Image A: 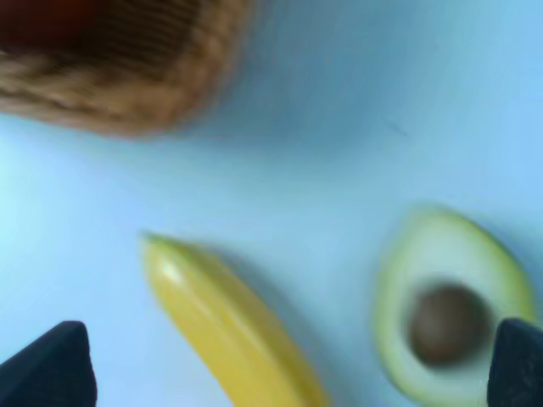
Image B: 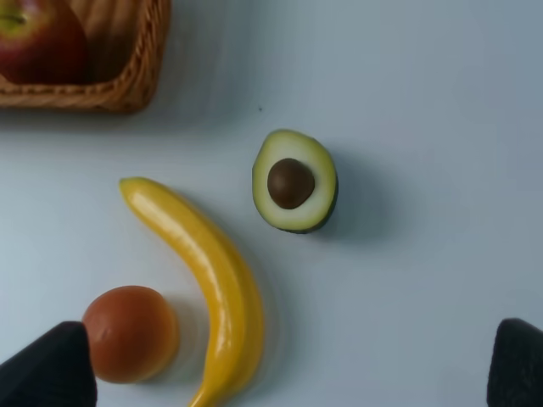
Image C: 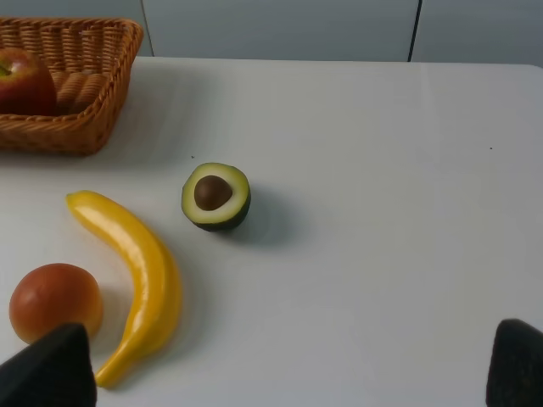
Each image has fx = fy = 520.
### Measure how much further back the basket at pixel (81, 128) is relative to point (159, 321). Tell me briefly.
Approximately 9.6 centimeters.

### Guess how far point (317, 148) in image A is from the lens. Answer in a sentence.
That's 25.6 centimeters.

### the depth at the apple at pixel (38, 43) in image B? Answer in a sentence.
It's 37.8 centimeters away.

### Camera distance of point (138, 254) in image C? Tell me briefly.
Around 41.2 centimeters.

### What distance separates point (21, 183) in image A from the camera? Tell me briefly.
Maybe 27.3 centimeters.

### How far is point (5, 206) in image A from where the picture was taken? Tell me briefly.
Approximately 27.4 centimeters.

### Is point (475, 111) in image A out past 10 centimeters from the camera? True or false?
true

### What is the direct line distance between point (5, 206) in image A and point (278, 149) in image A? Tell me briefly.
Just about 14.7 centimeters.

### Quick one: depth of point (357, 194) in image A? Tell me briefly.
Close to 25.4 centimeters.

